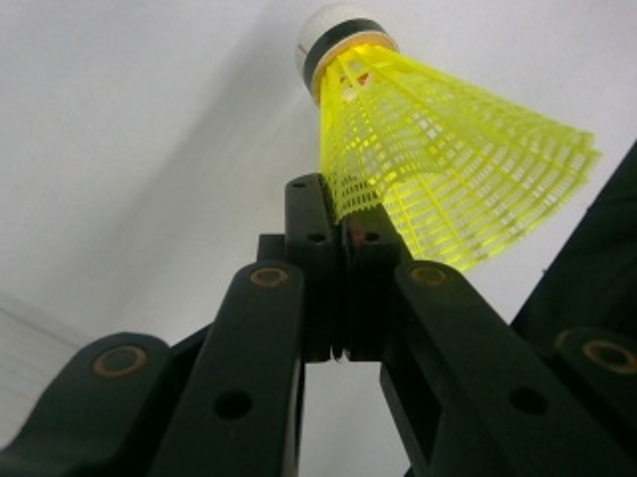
How far does the camera sit from point (x=550, y=229)? That's 206 mm.
Taking depth into account, what's the distance between the shuttlecock at (x=446, y=161) and point (x=200, y=267)? Roughly 98 mm.
Next: point (x=200, y=267) or the shuttlecock at (x=446, y=161), which is closer to the camera? The shuttlecock at (x=446, y=161), it seems.
how far is point (x=474, y=348) from point (x=263, y=197) in real life It comes to 113 mm.
Of point (x=357, y=171) and point (x=474, y=348), which has the smaller depth? Point (x=474, y=348) is the nearer one.
Is point (x=263, y=197) or point (x=229, y=309) the nearer one? That would be point (x=229, y=309).
Give the depth of point (x=233, y=318) relative to the camera. Somewhere near 68 mm.
What distance separates point (x=550, y=229) from point (x=233, y=318)? I'd say 186 mm.
